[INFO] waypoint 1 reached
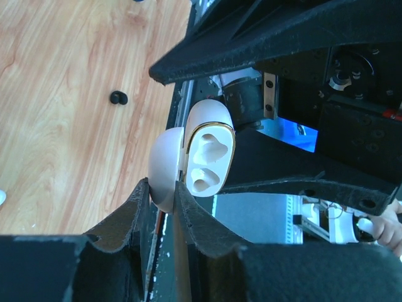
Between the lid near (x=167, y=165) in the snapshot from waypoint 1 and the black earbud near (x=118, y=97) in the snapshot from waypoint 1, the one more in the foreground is the lid.
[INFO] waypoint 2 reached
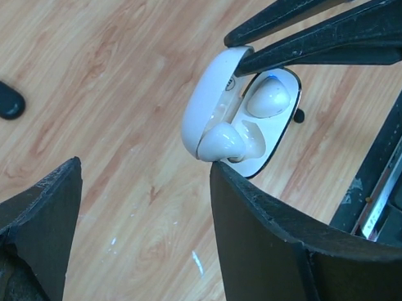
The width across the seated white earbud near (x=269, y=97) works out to 0.7in.
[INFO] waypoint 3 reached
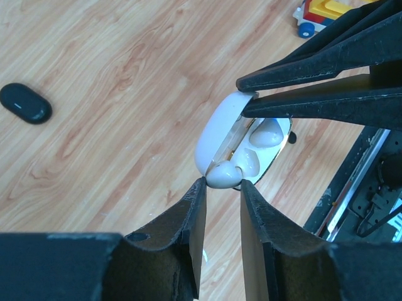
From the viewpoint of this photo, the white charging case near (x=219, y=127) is 5.6in away.
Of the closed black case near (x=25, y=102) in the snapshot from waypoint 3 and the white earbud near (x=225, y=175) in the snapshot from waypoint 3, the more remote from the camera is the closed black case.
